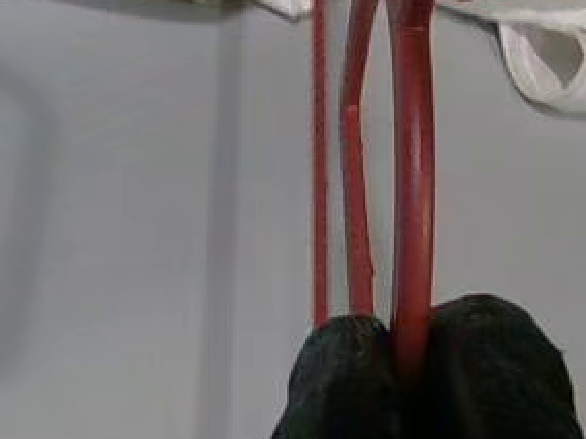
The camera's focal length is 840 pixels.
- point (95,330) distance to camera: 21.0 centimetres
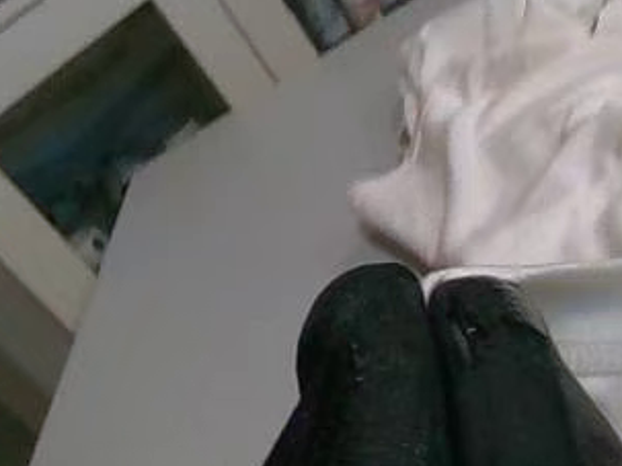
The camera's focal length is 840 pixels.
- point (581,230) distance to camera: 29.9 centimetres
